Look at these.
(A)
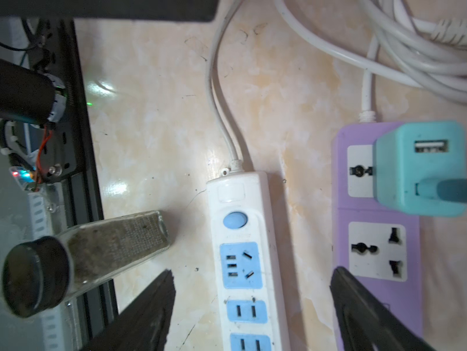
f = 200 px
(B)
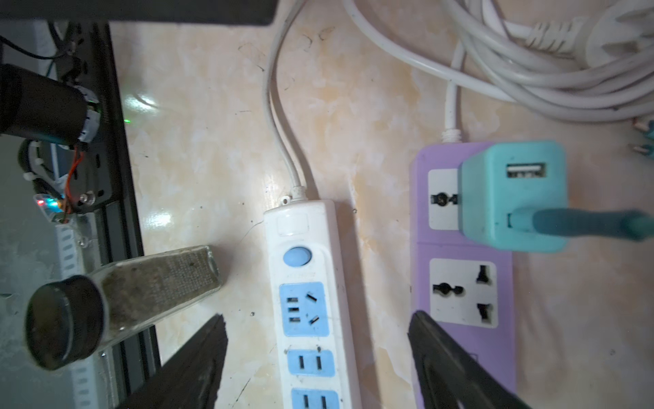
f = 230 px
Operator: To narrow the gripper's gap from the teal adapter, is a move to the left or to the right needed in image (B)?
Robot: right
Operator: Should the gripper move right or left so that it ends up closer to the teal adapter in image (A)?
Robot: right
